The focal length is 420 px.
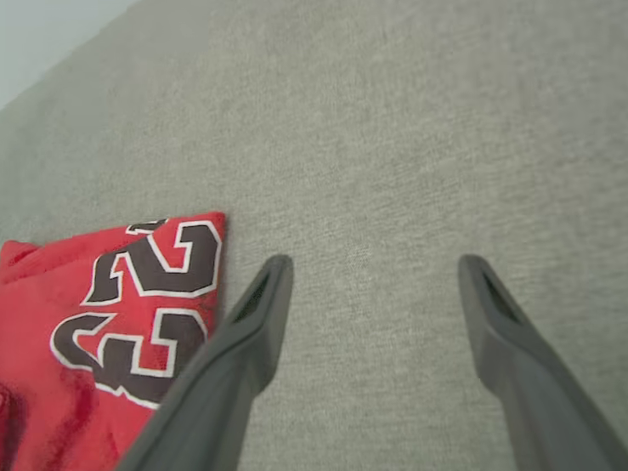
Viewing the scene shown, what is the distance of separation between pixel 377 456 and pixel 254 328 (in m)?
0.102

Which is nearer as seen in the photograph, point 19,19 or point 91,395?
point 91,395

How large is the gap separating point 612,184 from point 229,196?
177 mm

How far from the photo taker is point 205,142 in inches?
10.08

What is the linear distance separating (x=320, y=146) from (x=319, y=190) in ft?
0.077

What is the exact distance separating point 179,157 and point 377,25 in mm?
140

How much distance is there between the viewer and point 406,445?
0.484 ft

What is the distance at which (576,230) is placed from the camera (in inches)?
5.20

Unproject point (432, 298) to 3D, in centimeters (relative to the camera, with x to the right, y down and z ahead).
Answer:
(4.5, 2.4, 15.4)

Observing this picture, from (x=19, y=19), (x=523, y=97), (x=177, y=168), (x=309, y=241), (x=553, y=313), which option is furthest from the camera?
(x=19, y=19)

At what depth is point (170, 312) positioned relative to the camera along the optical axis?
0.643ft

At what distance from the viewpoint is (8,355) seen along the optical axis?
0.250m

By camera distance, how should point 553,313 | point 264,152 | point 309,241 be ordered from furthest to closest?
1. point 264,152
2. point 309,241
3. point 553,313

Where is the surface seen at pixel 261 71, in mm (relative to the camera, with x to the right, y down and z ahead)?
(-30, -96, 250)

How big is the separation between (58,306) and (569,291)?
0.256 meters

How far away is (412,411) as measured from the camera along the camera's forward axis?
149 mm

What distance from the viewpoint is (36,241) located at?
33.9cm

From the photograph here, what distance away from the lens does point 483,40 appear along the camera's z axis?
0.567 ft

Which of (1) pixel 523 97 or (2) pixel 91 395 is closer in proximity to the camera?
(1) pixel 523 97

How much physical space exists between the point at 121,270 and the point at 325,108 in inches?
5.14

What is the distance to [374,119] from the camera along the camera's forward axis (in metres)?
0.191

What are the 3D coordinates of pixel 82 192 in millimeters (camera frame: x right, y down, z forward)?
(-168, -31, 324)

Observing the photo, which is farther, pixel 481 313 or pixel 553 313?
pixel 553 313
